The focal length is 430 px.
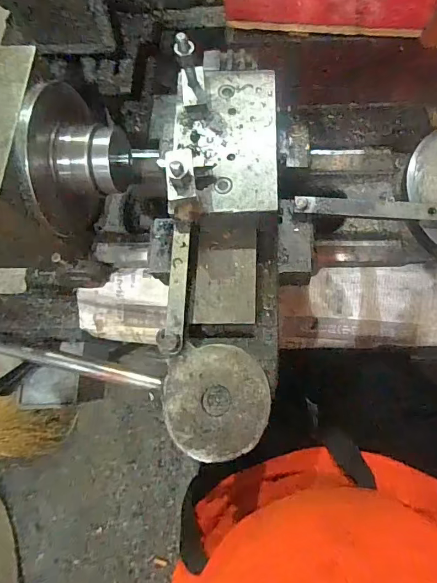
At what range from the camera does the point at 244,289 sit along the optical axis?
0.449m

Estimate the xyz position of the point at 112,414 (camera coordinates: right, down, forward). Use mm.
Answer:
(-293, 338, 1323)

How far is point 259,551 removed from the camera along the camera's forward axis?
36.5 centimetres

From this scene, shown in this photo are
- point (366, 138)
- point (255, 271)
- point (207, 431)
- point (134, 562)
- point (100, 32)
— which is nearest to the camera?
point (207, 431)

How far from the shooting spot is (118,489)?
50.86 inches

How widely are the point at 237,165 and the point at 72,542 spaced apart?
1213 millimetres

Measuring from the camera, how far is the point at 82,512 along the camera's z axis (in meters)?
1.294

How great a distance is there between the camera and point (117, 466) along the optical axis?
1.303 meters

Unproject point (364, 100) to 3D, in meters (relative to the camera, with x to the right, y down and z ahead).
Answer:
(0.232, -0.304, 0.626)

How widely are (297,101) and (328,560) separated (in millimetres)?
580

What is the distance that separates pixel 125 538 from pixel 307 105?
1.182 meters

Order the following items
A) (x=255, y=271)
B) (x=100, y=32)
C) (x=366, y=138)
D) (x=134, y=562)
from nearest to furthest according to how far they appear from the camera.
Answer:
(x=255, y=271)
(x=100, y=32)
(x=366, y=138)
(x=134, y=562)

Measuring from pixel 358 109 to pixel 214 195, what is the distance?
1.178 feet

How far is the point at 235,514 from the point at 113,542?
0.886 meters

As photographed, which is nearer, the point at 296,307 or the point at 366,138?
the point at 296,307

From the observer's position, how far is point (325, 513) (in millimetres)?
382

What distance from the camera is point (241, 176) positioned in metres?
0.435

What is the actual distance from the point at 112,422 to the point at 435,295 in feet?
3.384

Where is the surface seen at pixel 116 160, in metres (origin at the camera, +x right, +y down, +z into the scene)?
(-0.101, -0.131, 0.423)

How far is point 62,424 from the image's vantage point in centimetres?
129.3

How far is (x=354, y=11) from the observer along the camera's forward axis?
1.505 feet

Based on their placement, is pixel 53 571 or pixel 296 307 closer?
pixel 296 307

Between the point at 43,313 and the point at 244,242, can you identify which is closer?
the point at 244,242
